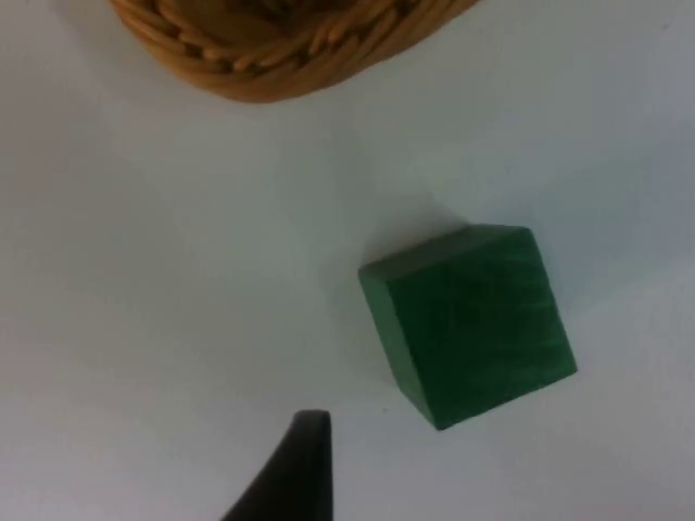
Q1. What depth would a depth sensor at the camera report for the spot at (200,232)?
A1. 231 mm

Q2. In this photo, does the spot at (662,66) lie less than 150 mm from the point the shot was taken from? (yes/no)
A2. No

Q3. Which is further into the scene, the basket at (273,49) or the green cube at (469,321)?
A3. The green cube

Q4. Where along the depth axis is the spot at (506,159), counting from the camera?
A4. 247 mm

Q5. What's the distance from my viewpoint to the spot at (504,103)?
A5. 246 mm

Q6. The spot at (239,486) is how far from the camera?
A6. 239 mm

